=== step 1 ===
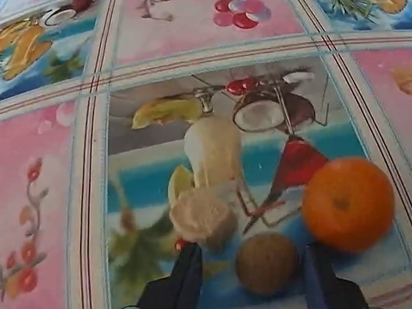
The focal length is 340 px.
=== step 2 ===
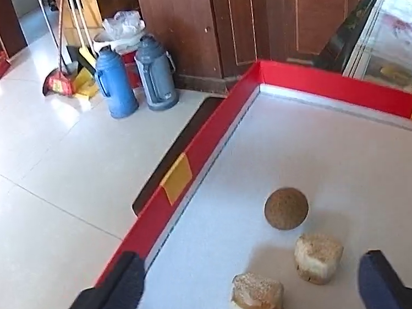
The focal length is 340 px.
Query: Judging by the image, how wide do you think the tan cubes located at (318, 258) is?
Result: Approx. 22 mm
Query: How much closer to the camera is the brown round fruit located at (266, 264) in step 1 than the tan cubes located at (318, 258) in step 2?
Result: 35 mm
